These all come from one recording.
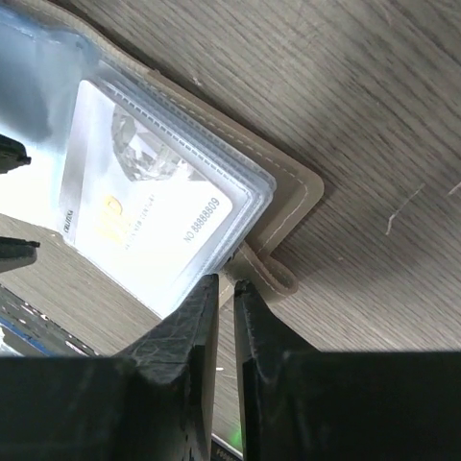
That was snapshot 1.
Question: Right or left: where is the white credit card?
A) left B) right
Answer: A) left

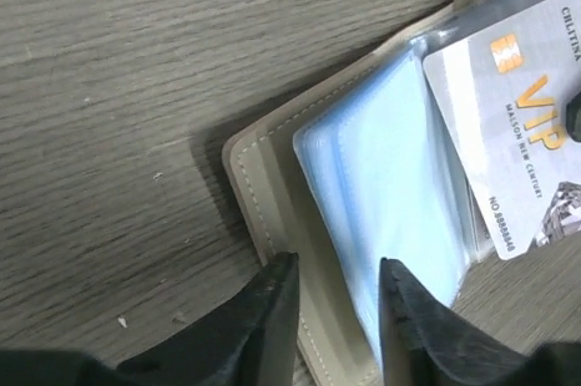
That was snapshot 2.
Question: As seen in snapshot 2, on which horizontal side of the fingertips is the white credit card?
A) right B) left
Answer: A) right

